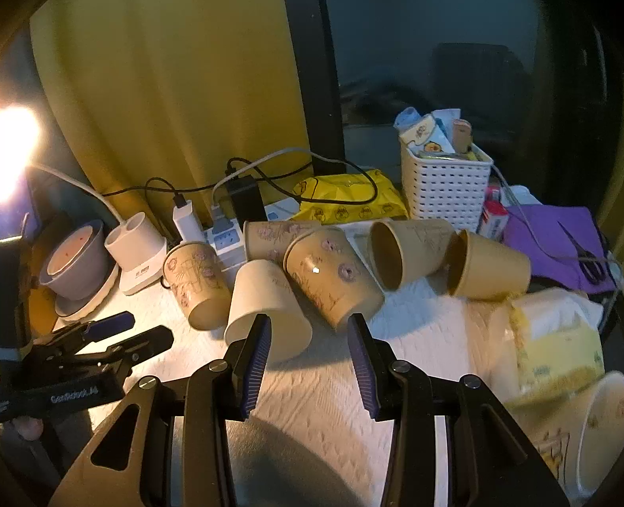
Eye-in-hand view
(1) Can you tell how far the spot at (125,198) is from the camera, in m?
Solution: 0.284m
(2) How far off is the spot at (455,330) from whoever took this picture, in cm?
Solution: 19.8cm
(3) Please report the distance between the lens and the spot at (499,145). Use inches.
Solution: 18.3in
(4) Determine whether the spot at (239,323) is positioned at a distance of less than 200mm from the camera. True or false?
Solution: true
